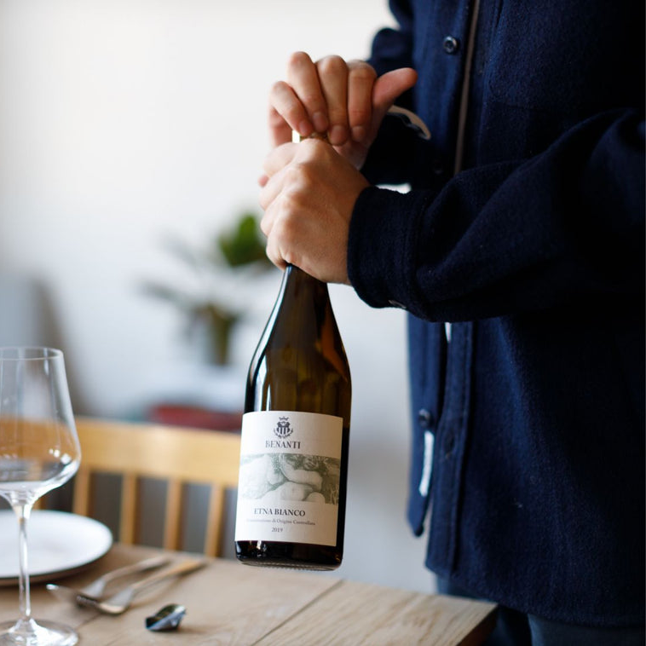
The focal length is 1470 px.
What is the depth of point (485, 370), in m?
1.33
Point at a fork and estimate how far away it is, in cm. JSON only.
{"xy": [138, 586], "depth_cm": 140.8}
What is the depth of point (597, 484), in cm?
125.7
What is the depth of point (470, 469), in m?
1.34
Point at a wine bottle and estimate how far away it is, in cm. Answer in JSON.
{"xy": [294, 435], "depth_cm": 120.9}
